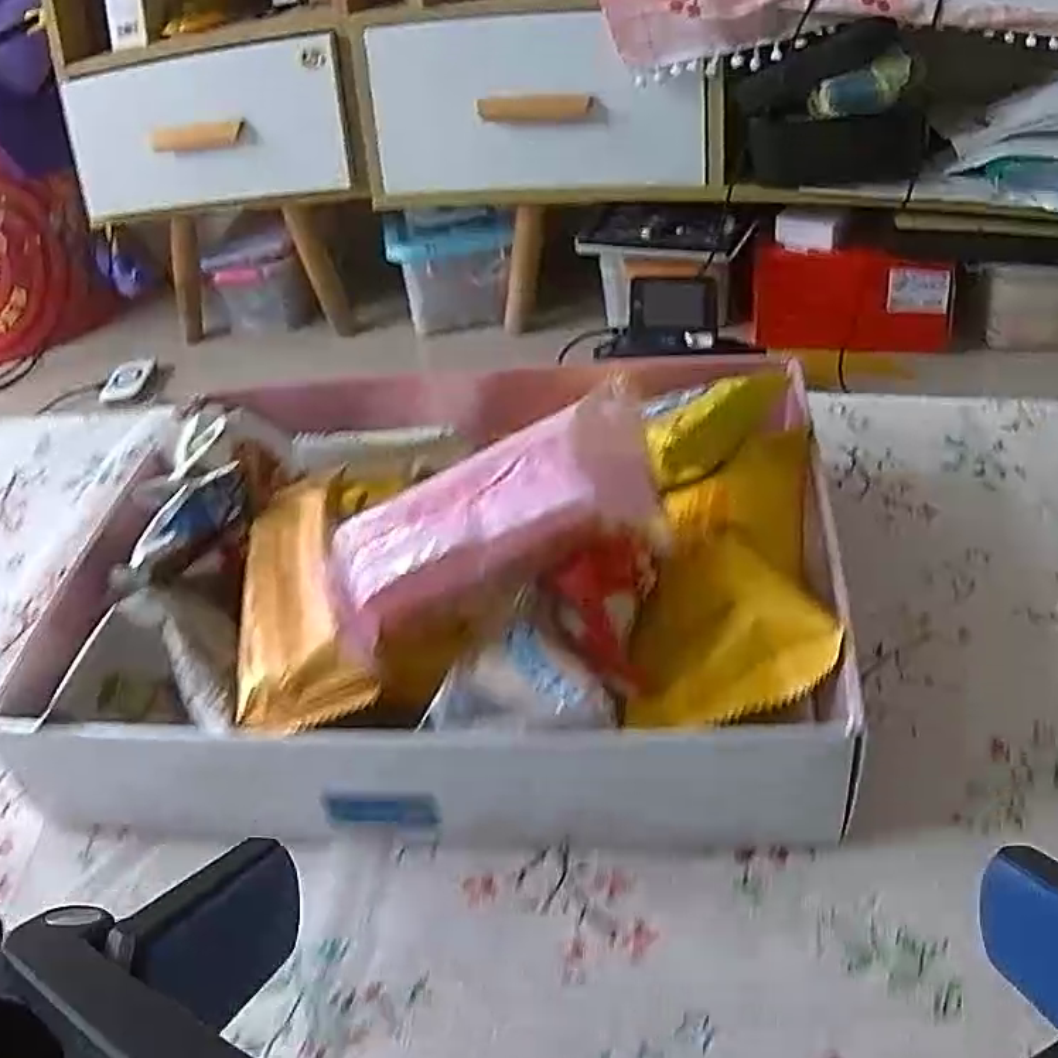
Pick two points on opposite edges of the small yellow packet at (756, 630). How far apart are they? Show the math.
Real size: about 5.7 cm
Endpoints: (637, 630), (842, 630)
Apparent size = 842 - 637 = 205 px
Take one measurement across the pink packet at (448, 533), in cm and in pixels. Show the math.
Real size: about 9.1 cm
Endpoints: (333, 580), (647, 454)
Apparent size = sqrt((647 - 333)^2 + (580 - 454)^2) = 338 px
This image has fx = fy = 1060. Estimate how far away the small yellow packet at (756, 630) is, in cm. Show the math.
Depth = focal length * real size / apparent size = 1060 * 5.7 / 205 = 29.5 cm
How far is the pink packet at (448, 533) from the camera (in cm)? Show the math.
Depth = focal length * real size / apparent size = 1060 * 9.1 / 338 = 28.5 cm
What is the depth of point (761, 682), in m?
0.278
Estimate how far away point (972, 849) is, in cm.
27.6
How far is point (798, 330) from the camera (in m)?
1.140
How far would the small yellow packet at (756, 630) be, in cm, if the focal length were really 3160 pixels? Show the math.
Depth = focal length * real size / apparent size = 3160 * 5.7 / 205 = 87.9 cm
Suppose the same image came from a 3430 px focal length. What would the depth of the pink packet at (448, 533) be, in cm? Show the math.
Depth = focal length * real size / apparent size = 3430 * 9.1 / 338 = 92.3 cm
